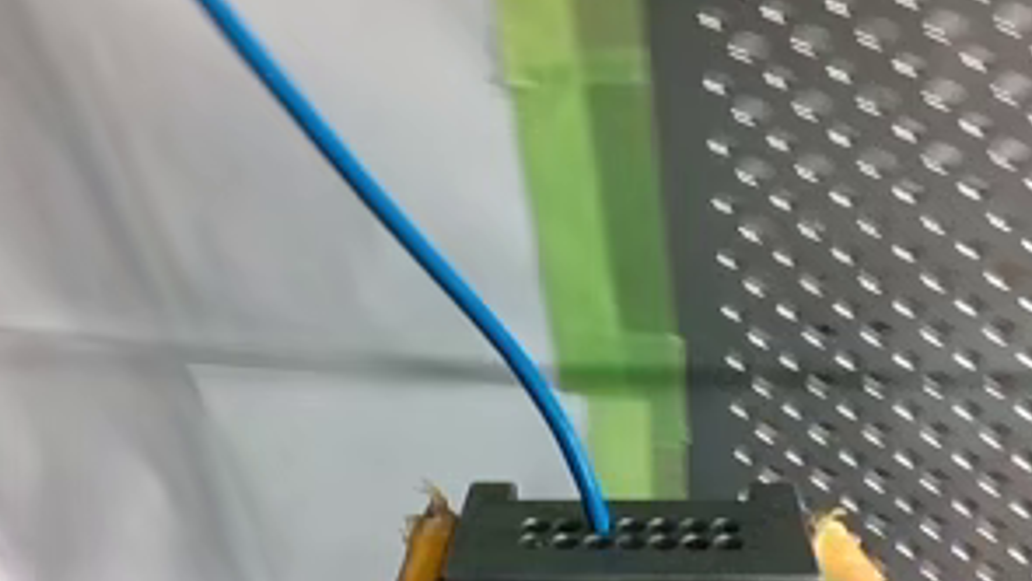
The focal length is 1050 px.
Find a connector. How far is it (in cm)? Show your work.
Pixel: (631, 575)
Edges: (446, 574), (816, 574)
Span in the image = 816 - 446 = 370 px
Physical span ≈ 4.0 cm
Distance = focal length · physical span / span in the image = 1050 · 4.0 / 370 = 11.4 cm
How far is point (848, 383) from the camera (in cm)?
38.0
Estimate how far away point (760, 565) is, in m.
0.113
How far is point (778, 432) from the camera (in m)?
0.398
